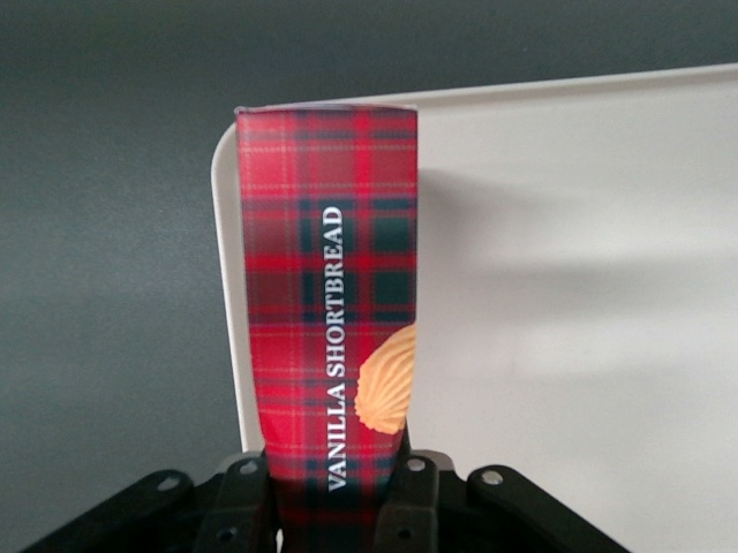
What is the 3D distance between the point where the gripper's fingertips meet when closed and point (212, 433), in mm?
121

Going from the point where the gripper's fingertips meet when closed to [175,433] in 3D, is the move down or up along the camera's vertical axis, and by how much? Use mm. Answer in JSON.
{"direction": "down", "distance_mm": 33}

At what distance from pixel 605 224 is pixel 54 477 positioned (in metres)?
0.34

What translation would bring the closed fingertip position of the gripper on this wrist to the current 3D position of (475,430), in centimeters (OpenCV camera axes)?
(6.9, 2.9, 8.1)

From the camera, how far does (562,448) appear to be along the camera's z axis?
24.5 centimetres

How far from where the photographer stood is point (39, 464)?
0.837 feet

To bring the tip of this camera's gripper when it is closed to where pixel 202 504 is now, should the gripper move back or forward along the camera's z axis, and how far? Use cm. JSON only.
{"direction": "back", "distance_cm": 5.5}

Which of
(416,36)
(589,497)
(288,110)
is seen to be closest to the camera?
(288,110)

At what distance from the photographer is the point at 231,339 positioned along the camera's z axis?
0.24 meters

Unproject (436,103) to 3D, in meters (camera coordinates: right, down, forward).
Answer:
(0.033, -0.091, 0.227)

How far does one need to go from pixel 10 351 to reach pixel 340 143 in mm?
255

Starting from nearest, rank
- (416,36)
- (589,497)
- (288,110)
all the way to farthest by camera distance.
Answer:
(288,110)
(416,36)
(589,497)

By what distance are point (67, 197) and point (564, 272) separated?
0.27 meters

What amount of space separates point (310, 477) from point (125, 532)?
4.2 centimetres

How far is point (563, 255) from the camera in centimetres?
23.4

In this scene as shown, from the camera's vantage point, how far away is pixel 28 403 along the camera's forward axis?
251 millimetres

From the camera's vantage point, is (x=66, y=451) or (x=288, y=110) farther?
(x=66, y=451)

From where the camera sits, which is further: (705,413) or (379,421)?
(705,413)

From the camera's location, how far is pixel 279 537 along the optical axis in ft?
0.39

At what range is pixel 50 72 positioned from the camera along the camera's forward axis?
0.23 meters

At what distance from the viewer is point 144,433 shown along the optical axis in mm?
252

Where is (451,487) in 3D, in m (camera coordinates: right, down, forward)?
(0.020, 0.052, 0.113)

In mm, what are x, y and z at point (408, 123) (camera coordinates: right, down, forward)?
(8, -35, 98)

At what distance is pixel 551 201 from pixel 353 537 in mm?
186

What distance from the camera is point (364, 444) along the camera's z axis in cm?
11.4

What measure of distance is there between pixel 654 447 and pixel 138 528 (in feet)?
0.84

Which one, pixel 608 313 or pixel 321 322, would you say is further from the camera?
pixel 608 313
